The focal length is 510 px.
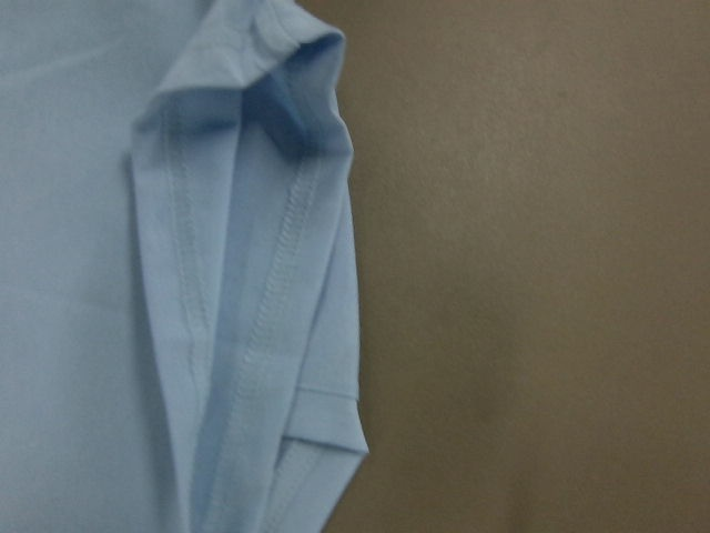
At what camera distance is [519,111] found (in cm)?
21.7

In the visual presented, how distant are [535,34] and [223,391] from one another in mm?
196

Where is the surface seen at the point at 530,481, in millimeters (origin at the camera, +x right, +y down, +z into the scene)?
(66, 82, 194)

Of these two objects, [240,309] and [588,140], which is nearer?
[240,309]

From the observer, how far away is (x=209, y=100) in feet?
0.598

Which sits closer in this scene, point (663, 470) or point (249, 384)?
point (249, 384)

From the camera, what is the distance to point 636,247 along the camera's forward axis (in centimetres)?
21.7

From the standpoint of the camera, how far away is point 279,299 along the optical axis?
0.186 meters

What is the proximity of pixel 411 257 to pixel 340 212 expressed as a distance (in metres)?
0.033

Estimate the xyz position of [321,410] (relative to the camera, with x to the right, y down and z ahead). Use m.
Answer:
(-0.012, 0.051, 0.180)

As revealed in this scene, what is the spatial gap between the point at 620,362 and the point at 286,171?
6.05 inches

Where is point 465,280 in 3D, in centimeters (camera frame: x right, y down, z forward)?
(4.3, 0.6, 20.2)

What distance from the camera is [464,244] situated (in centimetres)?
20.4

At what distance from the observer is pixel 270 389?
0.179 meters

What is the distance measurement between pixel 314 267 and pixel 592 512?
0.467ft

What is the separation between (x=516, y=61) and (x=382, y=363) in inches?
5.53

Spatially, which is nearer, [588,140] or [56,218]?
[56,218]

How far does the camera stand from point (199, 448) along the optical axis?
172 millimetres

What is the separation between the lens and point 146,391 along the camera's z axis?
6.86 inches

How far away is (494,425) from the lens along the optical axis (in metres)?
0.195

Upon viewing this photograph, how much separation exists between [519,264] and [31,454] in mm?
187
